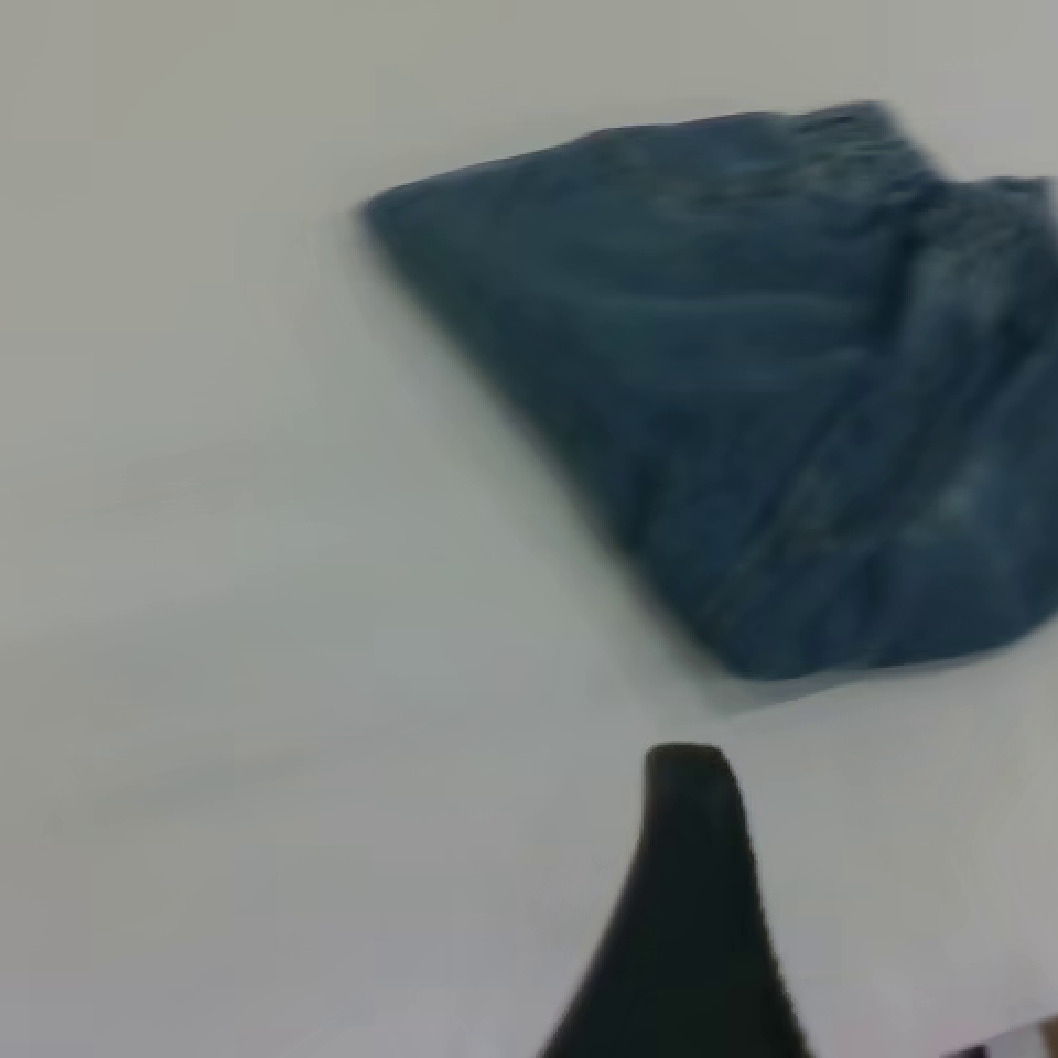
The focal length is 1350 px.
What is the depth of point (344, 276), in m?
0.57
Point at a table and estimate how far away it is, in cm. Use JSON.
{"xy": [144, 552], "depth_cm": 49.3}
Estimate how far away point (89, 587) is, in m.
0.48
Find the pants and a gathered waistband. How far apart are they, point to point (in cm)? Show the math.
Pants: pixel (803, 395), depth ≈ 55.3 cm
Gathered waistband: pixel (957, 232), depth ≈ 59.3 cm
Gap across the image ≈ 10.6 cm
Depth gap = 59.3 - 55.3 = 4.0 cm
Distance = sqrt(gap across the image^2 + depth gap^2) = sqrt(10.6^2 + 4.0^2) = 11.3 cm
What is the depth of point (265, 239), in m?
0.57
